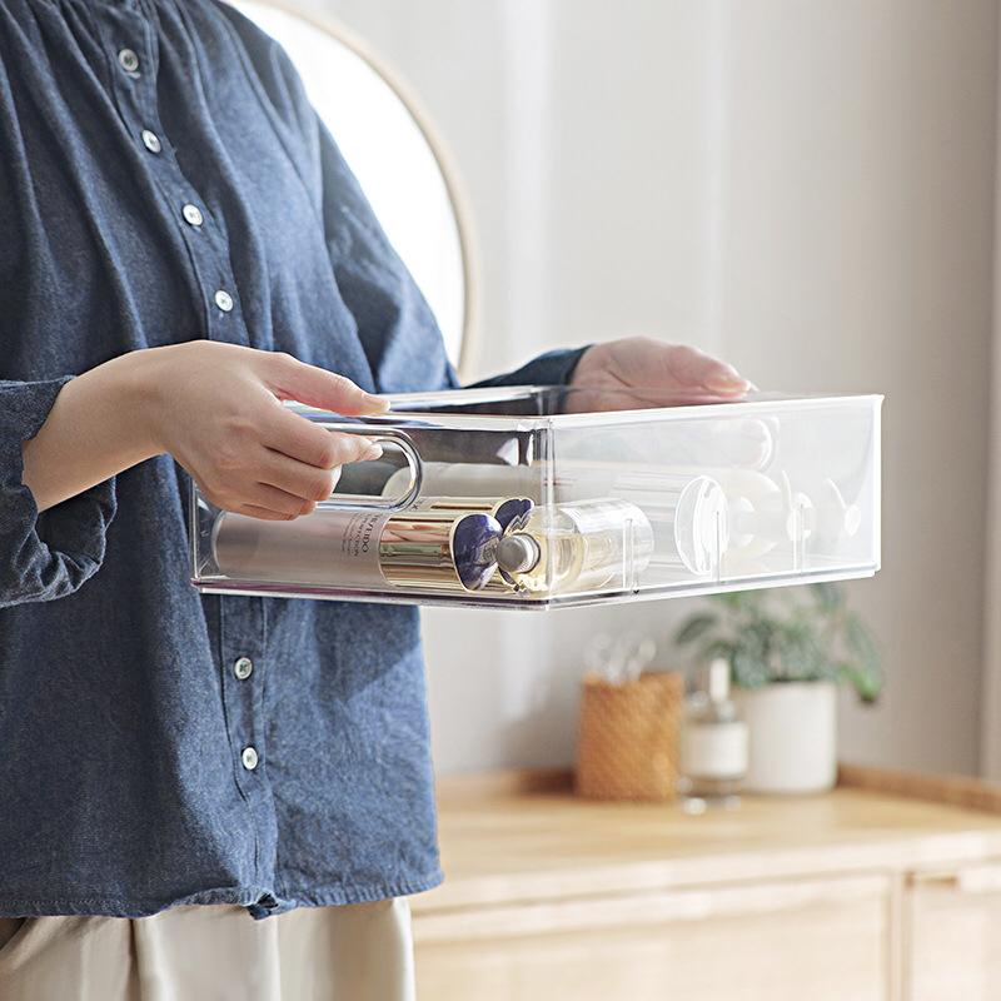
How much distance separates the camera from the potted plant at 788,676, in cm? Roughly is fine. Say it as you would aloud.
two hundred thirty-one centimetres

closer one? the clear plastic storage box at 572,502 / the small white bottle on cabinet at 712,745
the clear plastic storage box

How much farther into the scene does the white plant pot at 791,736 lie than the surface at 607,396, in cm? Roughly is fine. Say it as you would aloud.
seventy-six centimetres

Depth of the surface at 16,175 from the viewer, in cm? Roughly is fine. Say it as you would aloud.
one hundred thirty-nine centimetres

